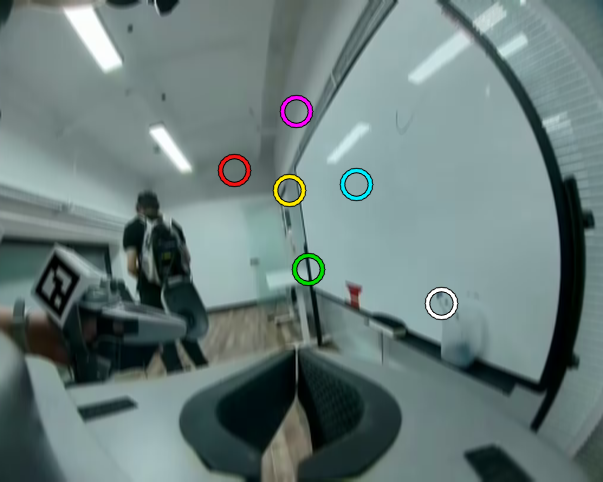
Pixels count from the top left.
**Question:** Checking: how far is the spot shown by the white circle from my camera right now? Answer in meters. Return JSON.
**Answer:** {"estimate_m": 0.33}

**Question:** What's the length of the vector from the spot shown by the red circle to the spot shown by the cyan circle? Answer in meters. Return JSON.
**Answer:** {"estimate_m": 3.83}

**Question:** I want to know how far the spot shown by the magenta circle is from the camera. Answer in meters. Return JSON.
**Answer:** {"estimate_m": 1.93}

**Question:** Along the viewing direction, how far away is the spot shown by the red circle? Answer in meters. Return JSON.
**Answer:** {"estimate_m": 3.77}

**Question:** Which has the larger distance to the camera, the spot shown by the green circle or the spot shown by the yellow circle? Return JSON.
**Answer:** {"estimate": "spot shown by the yellow circle"}

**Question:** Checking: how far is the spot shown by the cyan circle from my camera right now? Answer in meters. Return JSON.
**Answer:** {"estimate_m": 0.61}

